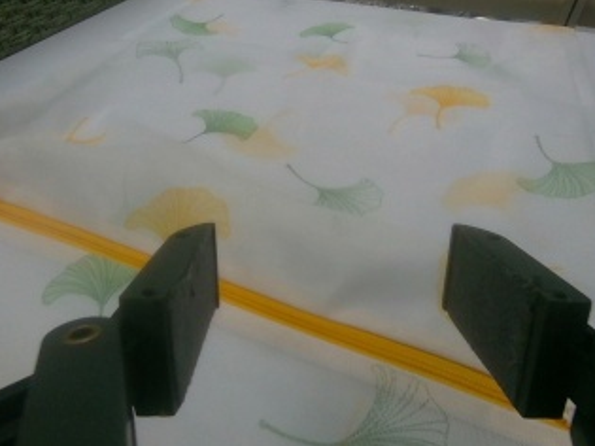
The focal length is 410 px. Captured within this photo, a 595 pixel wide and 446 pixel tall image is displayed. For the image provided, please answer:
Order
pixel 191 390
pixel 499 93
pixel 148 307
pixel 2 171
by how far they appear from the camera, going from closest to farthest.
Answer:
1. pixel 148 307
2. pixel 191 390
3. pixel 2 171
4. pixel 499 93

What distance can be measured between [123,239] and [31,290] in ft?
0.150

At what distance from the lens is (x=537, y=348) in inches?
2.70

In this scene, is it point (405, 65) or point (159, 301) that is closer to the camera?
point (159, 301)

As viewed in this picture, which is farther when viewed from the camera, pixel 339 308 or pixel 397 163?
pixel 397 163

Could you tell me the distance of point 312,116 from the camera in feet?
0.944

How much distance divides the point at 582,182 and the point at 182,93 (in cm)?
27.4

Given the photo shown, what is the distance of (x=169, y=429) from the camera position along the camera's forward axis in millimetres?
143

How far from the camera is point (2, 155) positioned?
0.248 m

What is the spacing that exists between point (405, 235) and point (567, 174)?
0.382 ft

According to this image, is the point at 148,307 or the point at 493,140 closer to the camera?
the point at 148,307

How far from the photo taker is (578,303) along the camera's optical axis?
0.217 feet

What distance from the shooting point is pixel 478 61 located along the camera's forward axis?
34.8 centimetres

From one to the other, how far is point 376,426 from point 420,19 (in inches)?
15.67

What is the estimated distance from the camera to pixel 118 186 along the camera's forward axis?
0.232 meters

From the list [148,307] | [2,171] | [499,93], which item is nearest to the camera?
[148,307]

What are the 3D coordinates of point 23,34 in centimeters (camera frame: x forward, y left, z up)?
(37.7, 25.5, 17.5)

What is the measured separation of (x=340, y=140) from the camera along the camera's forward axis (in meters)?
0.266

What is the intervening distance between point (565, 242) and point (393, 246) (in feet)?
0.286

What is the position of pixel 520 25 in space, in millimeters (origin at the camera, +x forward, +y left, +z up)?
(405, -220, 195)

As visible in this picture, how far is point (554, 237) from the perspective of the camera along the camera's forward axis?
0.209 m

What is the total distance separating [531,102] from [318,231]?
20.7cm

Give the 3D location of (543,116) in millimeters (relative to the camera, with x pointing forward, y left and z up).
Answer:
(288, -172, 75)
